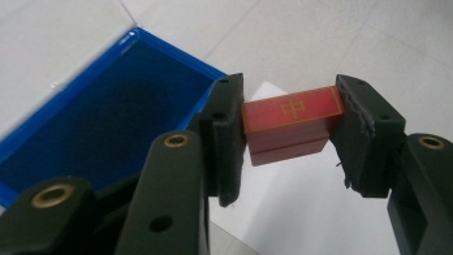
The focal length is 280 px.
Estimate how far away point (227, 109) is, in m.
0.086
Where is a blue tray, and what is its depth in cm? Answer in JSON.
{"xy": [134, 98], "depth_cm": 18.1}
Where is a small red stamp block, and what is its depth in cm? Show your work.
Location: (289, 121)
Opposite edges: (246, 135), (340, 116)
Span in pixels = √((340 − 246)² + (135 − 116)²) = 96 px
Physical span ≈ 3.5 cm
Distance = focal length × physical span / span in pixels = 280 × 3.5 / 96 = 10.2 cm
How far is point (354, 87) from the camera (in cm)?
9.9
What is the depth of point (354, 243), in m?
0.170
